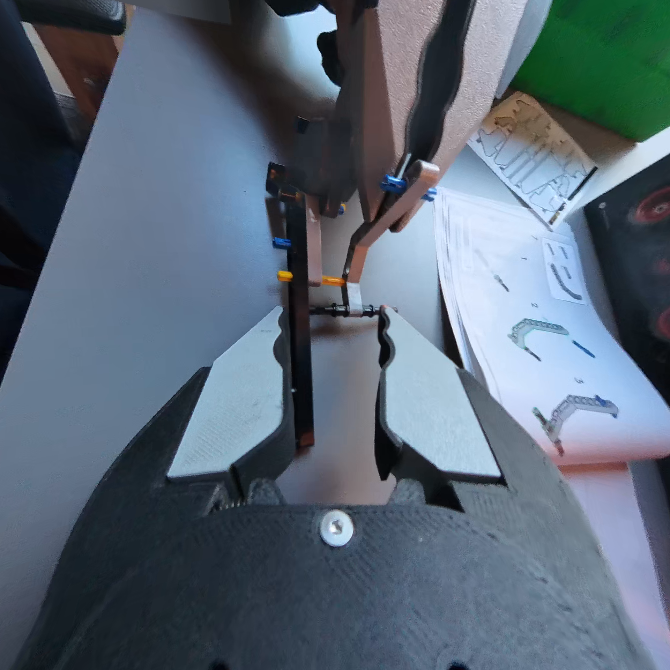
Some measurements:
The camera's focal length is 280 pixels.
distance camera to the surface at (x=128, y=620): 4.0 cm
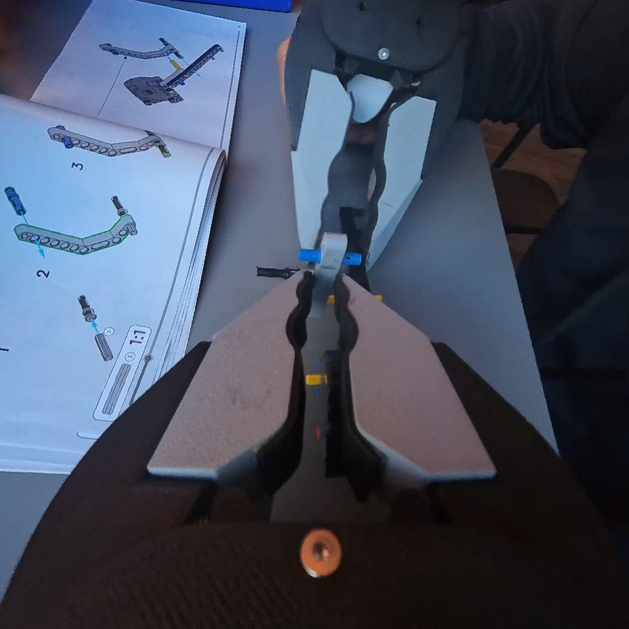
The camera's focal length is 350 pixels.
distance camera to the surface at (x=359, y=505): 16.1 cm
